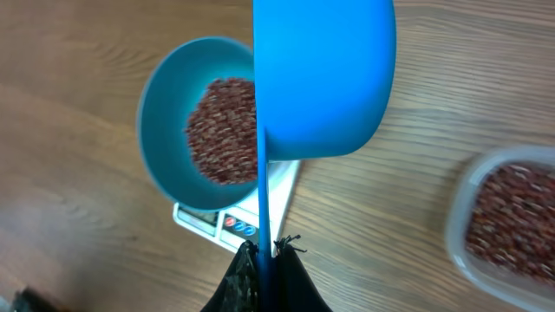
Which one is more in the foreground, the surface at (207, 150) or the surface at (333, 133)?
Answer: Pretty sure it's the surface at (333, 133).
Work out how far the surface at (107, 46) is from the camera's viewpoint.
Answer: The surface at (107, 46) sits about 0.464 meters away.
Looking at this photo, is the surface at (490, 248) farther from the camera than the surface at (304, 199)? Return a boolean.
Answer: False
